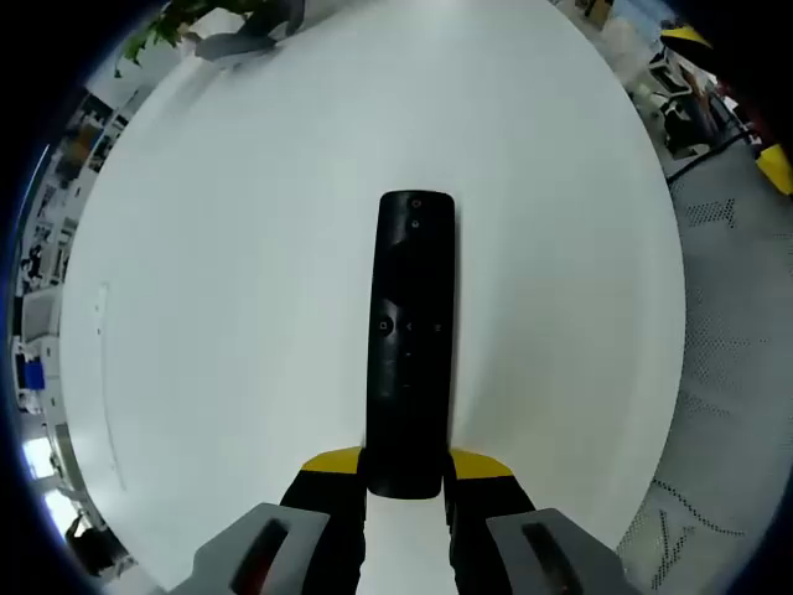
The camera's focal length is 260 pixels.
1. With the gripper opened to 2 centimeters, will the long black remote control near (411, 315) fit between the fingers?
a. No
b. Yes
a. No
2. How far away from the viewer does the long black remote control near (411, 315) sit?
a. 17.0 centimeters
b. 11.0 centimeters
b. 11.0 centimeters
